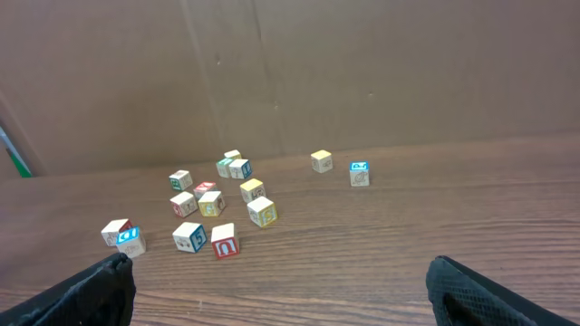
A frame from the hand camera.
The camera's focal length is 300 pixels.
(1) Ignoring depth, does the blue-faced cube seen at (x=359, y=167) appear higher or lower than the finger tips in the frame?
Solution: higher
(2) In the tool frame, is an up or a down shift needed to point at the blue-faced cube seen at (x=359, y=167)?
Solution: down
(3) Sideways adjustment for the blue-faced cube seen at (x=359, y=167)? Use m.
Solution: right 0.115
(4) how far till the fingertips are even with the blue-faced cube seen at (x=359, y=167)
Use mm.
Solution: 362
